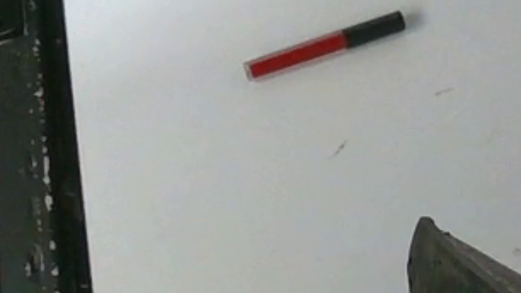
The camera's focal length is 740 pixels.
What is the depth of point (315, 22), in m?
0.484
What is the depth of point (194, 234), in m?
0.454
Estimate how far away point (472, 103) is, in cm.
43.8
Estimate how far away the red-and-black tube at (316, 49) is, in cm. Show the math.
True size ≈ 10.4 cm
Opposite edges: (247, 73), (405, 19)
Size in the image = √((405 - 247)² + (73 - 19)²) = 167 px
Distance = focal length × true size / size in the image = 740 × 10.4 / 167 = 46.1 cm
